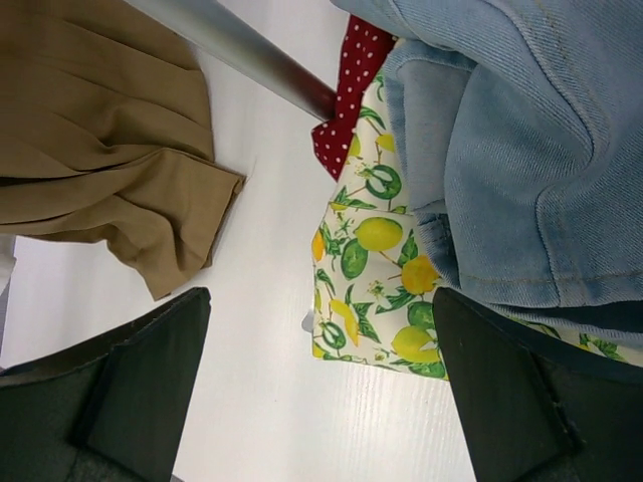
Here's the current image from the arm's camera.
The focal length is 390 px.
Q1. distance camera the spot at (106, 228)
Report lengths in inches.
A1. That's 17.5 in.

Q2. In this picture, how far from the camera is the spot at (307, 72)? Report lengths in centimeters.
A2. Somewhere near 24.3 cm.

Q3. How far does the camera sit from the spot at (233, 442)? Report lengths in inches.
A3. Approximately 15.9 in.

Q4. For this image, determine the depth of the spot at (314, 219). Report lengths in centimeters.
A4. Looks like 37.0 cm.

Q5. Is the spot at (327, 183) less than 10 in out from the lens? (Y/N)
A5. N.

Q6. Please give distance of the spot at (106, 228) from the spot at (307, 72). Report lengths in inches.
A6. Somewhere around 12.8 in.

